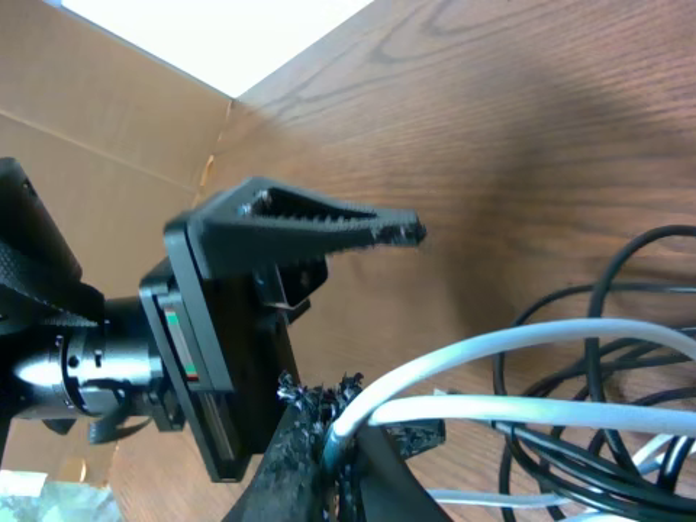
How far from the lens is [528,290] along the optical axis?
11.85 inches

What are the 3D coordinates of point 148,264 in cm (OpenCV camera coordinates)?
(-39.0, 0.7, 89.5)

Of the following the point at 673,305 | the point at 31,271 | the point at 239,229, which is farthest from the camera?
the point at 673,305

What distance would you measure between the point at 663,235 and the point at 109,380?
0.899 ft

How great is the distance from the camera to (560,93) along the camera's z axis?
12.99 inches

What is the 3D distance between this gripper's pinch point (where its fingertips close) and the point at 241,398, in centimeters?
10.9

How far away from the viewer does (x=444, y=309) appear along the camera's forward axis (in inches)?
13.71

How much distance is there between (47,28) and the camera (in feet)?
2.58

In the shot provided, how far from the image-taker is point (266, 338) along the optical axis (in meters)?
0.21

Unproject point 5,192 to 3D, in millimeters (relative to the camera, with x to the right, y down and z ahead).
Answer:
(-133, -27, 173)

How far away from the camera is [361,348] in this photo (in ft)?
1.33

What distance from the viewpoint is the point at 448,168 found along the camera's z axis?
15.53 inches

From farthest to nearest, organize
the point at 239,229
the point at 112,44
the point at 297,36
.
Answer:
the point at 112,44 > the point at 297,36 > the point at 239,229

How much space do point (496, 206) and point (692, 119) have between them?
119 mm

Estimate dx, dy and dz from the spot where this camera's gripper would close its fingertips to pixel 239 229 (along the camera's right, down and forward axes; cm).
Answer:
(-3.0, -4.5, 6.0)

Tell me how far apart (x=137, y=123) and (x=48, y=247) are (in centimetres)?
78.6

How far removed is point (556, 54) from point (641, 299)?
0.633ft

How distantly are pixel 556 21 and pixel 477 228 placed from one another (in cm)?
16.4

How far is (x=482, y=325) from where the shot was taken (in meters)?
0.32

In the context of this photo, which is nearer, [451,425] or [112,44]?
[451,425]

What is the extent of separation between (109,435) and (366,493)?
18.2 cm

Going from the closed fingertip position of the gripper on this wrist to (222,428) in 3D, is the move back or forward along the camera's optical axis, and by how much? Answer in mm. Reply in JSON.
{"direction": "forward", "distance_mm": 93}

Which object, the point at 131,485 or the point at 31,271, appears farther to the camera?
the point at 131,485

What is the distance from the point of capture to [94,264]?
0.84 m

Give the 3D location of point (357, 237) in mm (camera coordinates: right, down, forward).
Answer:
(3, -8, 165)

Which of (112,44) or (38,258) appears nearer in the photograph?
(38,258)

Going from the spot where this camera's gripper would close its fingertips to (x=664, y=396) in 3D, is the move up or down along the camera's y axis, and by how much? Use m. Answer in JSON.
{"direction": "down", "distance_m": 0.028}
